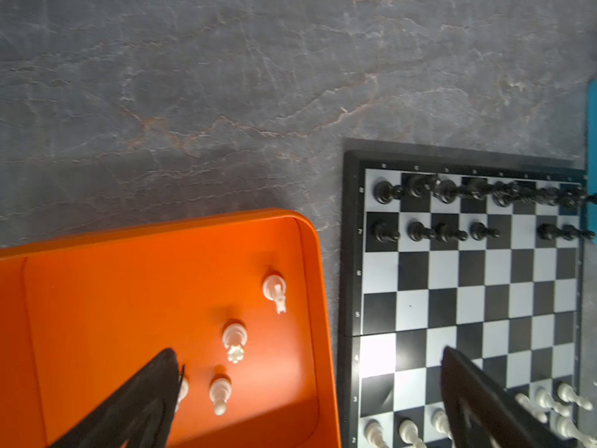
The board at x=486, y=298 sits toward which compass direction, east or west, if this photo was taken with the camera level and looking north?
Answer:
east
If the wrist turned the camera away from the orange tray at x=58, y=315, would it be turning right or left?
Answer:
right
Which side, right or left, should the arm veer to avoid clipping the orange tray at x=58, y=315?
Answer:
right
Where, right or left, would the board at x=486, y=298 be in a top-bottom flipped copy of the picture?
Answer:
right
